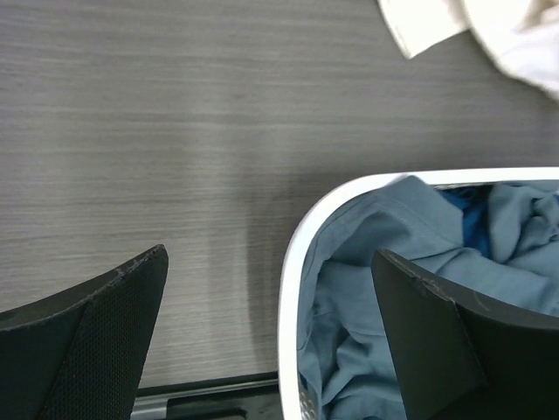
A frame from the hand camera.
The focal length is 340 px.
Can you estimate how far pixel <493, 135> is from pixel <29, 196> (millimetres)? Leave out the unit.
419
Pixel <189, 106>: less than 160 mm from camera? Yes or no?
no
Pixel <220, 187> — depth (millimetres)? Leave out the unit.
289
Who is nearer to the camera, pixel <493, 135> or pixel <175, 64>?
pixel <175, 64>
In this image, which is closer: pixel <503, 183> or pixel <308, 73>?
pixel <503, 183>
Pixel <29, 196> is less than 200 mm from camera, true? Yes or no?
no
